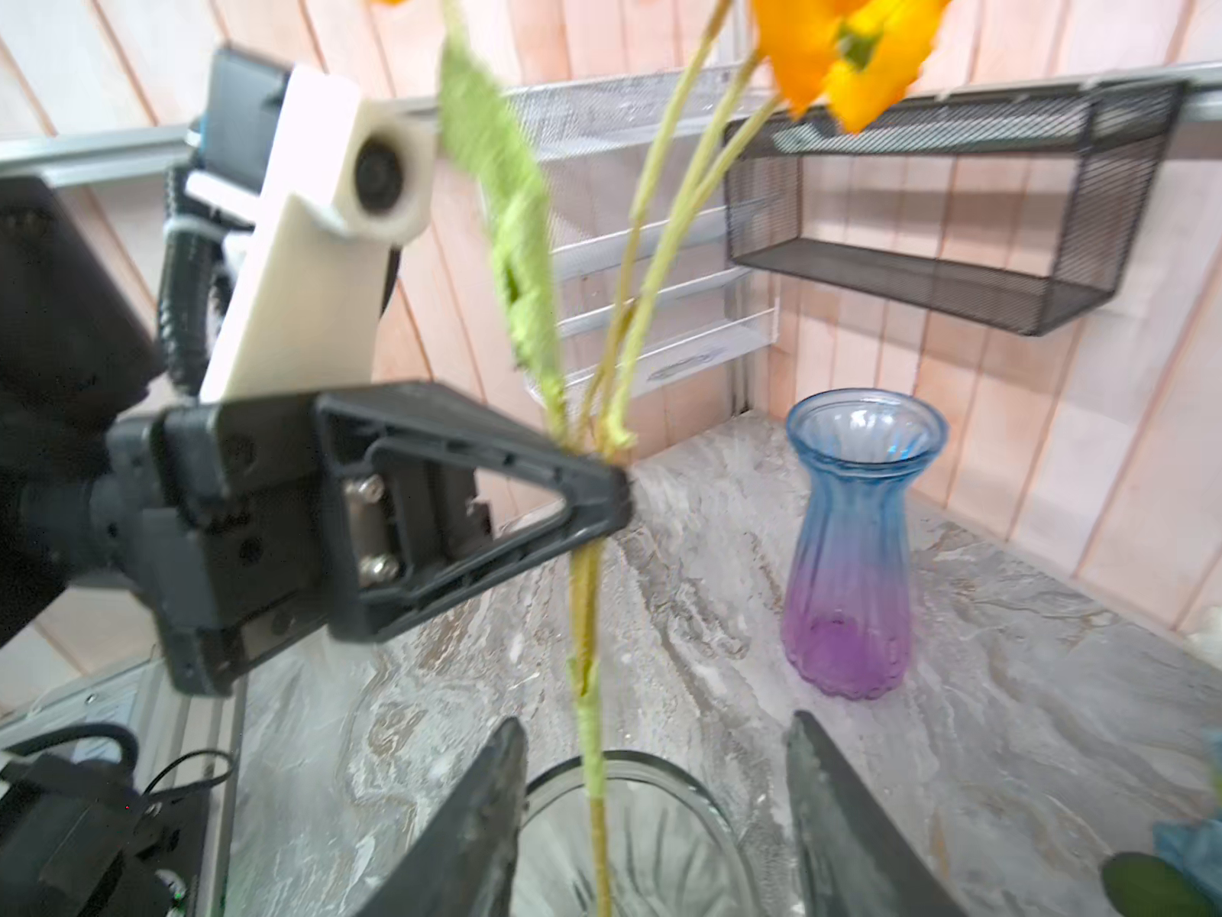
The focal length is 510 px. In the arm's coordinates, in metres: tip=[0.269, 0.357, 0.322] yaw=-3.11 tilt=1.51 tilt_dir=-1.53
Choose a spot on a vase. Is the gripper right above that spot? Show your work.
Vase: at (868, 437)
Spot straight below the gripper: below the image
Error right in the image ≈ 0.150 m
Error up in the image ≈ 0.268 m
Image right, in the arm's axes = (cos(yaw), sin(yaw)) = (cos(-3.11), sin(-3.11)) = (-1.000, -0.032)
Image up, in the arm's axes = (-sin(yaw), cos(yaw)) = (0.032, -1.000)
Move = error right × image right + error up × image up = 0.150 × (-1.000, -0.032) + 0.268 × (0.032, -1.000) = (-0.141, -0.273) m
Goal = tip + move = (0.269, 0.357) + (-0.141, -0.273) = (0.128, 0.084) m
Length of the move = √((-0.141)² + (-0.273)²) = 0.307 m
Lined up (within 0.02 m)? 0.307 ≥ 0.02, so no
